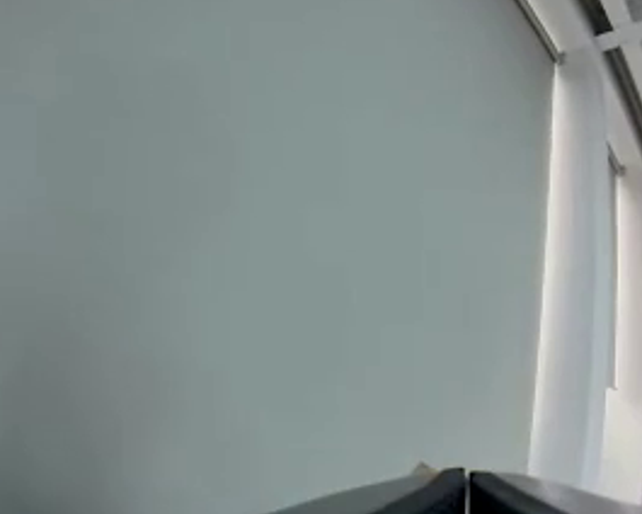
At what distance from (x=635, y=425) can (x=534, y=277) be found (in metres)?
1.25

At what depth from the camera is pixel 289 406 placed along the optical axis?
1.814ft

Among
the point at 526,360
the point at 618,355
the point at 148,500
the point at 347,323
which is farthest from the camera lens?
the point at 618,355

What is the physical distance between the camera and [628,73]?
58.09 inches

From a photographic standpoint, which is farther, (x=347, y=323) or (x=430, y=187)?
(x=430, y=187)

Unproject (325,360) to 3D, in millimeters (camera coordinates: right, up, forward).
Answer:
(3, -168, 601)

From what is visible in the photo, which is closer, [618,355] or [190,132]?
[190,132]

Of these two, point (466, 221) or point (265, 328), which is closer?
point (265, 328)

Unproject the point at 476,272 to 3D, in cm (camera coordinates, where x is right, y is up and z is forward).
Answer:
(38.1, -3.6, 85.8)

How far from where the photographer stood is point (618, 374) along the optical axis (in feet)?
4.75

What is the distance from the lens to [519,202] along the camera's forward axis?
1025 mm

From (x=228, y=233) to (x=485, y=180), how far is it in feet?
2.33

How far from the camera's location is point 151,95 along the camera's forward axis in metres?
0.50

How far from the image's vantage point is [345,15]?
2.346 ft

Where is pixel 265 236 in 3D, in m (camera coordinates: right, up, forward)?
(-0.083, 0.031, 0.577)

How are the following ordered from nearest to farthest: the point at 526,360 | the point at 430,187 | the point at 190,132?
the point at 190,132 → the point at 430,187 → the point at 526,360

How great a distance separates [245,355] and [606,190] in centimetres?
136.6

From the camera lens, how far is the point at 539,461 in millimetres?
871

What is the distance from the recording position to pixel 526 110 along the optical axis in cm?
113.1

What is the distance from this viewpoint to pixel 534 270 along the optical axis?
103.0 cm

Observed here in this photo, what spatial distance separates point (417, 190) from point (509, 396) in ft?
2.06

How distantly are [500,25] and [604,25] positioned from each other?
0.77 metres

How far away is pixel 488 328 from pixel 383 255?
0.39 m
